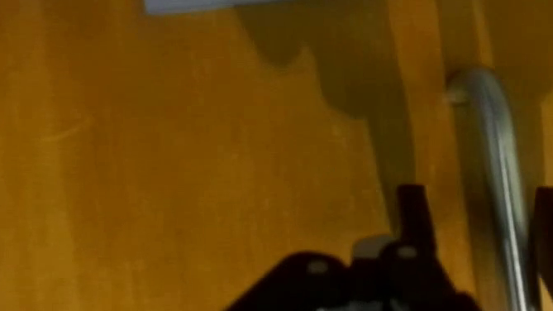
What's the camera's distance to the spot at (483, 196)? I'd say 6.6 inches.
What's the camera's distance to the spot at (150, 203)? I'd say 7.0 inches.
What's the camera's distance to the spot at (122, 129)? I'd say 7.0 inches.
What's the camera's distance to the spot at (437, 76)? I'd say 6.7 inches.
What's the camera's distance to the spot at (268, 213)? I'd say 6.8 inches.
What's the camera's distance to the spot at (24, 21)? I'd say 7.1 inches.
